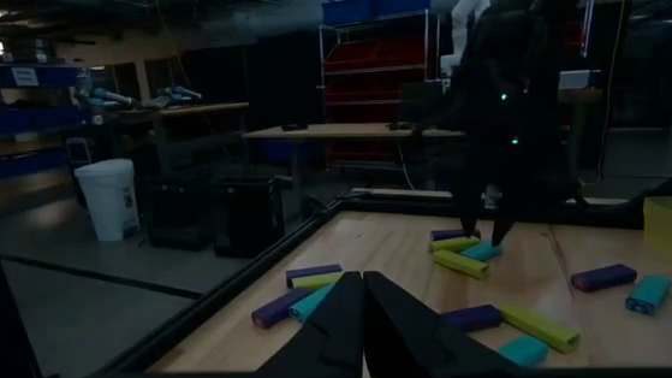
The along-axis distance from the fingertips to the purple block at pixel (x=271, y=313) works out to 27.5 centimetres.
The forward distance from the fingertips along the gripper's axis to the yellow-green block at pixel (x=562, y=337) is 20.5 centimetres.
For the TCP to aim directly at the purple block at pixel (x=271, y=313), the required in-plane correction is 7.5 centimetres to the left and 19.0 centimetres down.
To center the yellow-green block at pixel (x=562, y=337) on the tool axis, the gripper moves 20.7 centimetres to the right and 17.0 centimetres down.
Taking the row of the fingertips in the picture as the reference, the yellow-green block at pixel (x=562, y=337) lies below it.
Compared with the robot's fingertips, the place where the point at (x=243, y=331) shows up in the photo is lower.
